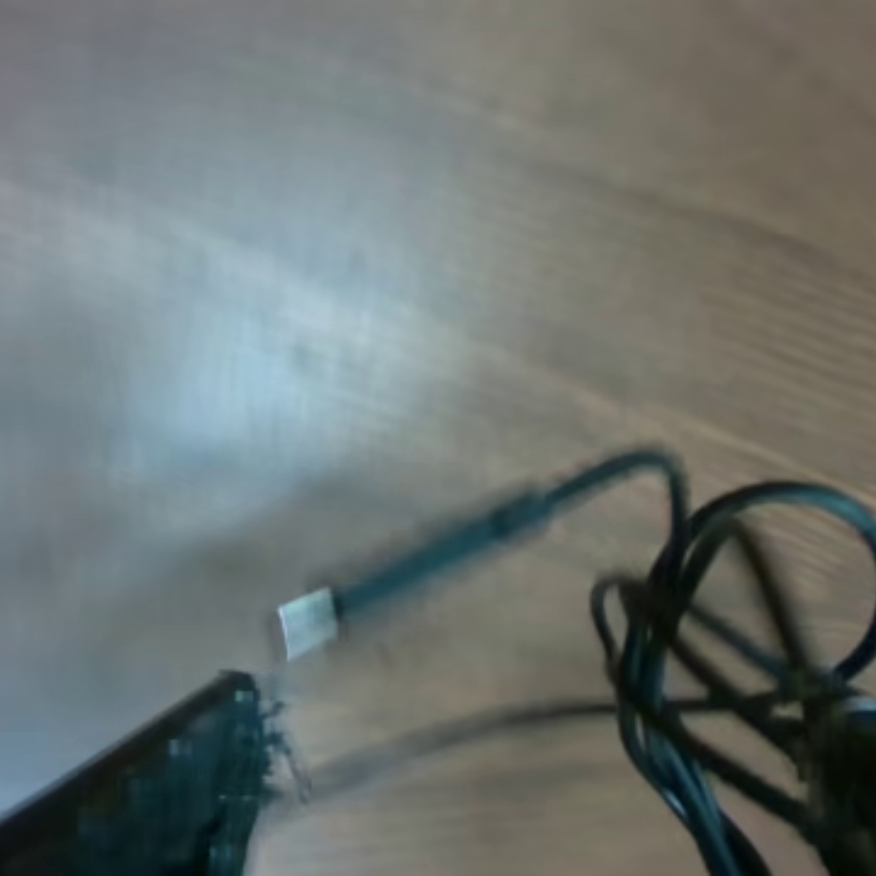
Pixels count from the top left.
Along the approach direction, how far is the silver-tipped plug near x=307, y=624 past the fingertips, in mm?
Something like 175 millimetres.
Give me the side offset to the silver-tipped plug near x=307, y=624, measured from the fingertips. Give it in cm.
About 9.3 centimetres left, I think.
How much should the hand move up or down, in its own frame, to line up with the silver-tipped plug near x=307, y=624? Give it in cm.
It's 12.9 centimetres down in the gripper's frame.
